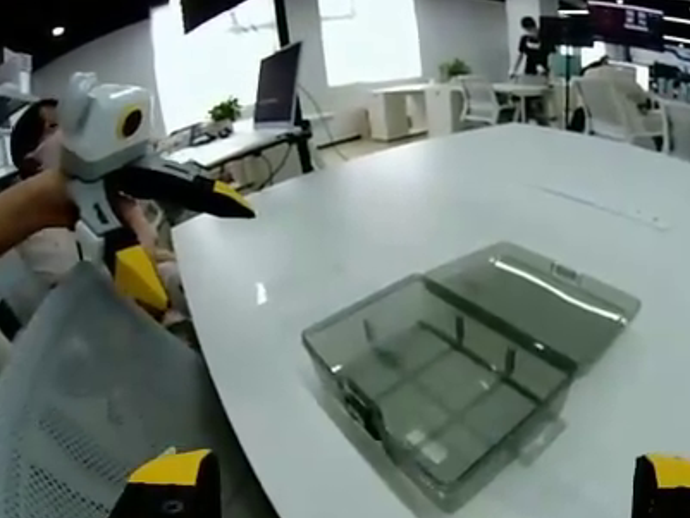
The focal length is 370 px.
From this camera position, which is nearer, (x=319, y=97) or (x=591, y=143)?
(x=591, y=143)

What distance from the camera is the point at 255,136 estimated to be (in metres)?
0.978

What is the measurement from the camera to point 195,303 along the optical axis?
1.465 ft

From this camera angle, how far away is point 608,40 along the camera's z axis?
71.20 inches

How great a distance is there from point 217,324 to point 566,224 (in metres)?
0.466

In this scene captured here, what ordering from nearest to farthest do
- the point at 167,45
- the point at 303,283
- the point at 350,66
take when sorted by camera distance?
the point at 303,283 < the point at 167,45 < the point at 350,66

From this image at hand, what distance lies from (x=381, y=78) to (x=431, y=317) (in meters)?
5.404

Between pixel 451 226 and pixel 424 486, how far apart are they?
0.372m

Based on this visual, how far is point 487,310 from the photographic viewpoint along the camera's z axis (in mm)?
251

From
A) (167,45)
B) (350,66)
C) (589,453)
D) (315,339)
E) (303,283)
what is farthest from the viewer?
(350,66)

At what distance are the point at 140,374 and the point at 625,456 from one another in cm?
36.2

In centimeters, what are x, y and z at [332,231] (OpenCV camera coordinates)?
(-1.9, -4.1, 54.5)

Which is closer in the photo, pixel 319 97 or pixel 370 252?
pixel 370 252

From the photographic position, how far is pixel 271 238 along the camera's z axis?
574mm

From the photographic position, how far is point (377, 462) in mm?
209

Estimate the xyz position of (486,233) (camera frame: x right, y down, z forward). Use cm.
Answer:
(18.2, -3.6, 44.8)

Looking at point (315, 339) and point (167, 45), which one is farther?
point (167, 45)

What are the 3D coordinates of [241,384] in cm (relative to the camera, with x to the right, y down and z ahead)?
(-9.6, 10.7, 30.2)

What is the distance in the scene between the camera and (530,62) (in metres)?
3.545

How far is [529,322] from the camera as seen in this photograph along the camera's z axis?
0.810 feet

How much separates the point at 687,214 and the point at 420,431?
1.900 ft

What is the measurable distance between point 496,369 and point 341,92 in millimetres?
5250

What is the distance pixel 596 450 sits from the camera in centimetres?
16.6
